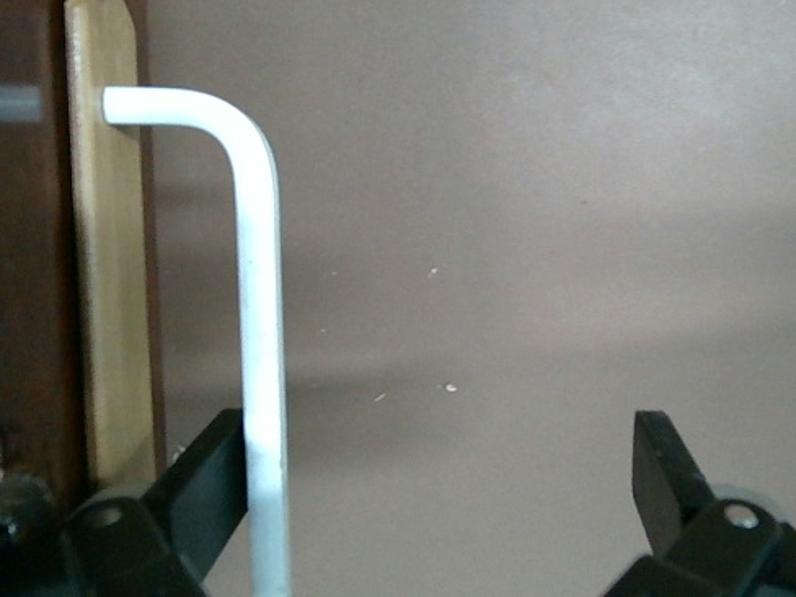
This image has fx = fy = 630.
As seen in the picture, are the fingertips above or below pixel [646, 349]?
below
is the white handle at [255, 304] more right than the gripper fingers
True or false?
false
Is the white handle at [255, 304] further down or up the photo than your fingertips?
up
